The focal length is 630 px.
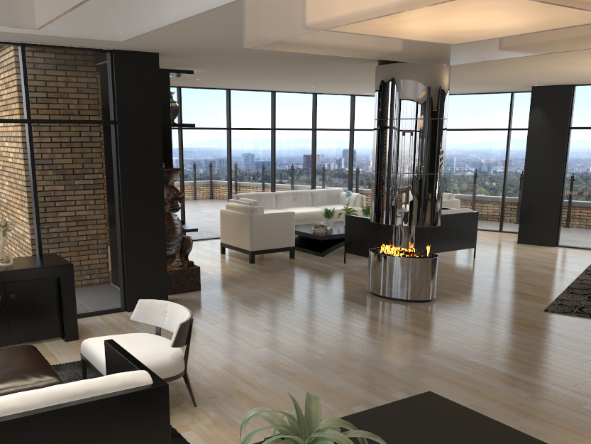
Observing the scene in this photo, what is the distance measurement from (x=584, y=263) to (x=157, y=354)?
7801 mm

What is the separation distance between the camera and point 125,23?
5.79 m

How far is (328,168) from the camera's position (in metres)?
13.3

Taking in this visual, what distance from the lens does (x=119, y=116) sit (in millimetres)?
6535

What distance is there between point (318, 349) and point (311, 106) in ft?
26.4

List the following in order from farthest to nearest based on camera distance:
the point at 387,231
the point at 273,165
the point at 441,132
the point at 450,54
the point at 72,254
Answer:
the point at 273,165
the point at 387,231
the point at 441,132
the point at 72,254
the point at 450,54

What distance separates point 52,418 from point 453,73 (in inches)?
304

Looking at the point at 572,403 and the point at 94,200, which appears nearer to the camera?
the point at 572,403

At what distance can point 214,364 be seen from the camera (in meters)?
5.23

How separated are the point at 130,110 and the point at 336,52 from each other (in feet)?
18.6

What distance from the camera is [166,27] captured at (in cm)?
517

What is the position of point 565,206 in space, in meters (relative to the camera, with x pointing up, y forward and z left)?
(0.26, 11.19, -4.70)

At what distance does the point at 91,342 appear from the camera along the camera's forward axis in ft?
14.5

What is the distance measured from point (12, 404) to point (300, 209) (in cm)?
973

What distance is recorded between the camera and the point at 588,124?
1089 cm

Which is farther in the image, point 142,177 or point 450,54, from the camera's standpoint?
point 142,177

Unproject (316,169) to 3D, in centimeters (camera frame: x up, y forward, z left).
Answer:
(107, 1311, -42)

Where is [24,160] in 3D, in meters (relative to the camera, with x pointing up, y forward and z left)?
(0.60, 6.13, 2.66)

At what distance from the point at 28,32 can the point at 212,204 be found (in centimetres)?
653

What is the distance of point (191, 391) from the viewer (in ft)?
14.3

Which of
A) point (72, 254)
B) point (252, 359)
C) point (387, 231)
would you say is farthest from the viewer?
point (387, 231)

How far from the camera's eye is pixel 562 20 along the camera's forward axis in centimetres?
109

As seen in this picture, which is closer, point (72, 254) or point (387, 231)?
point (72, 254)
